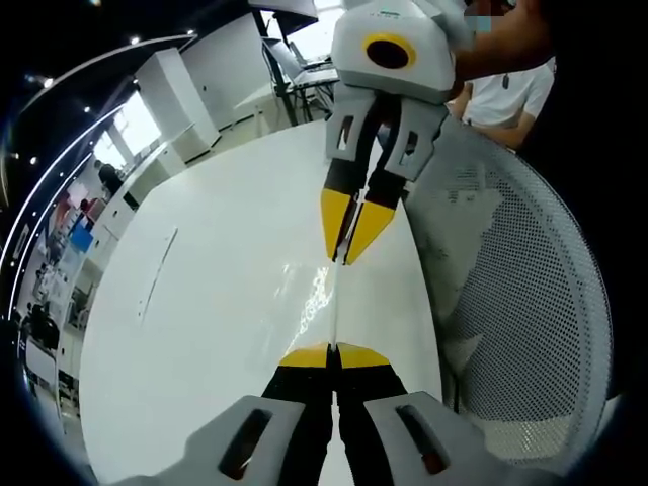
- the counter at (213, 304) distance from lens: 31.9 centimetres
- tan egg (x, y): no tan egg in this image
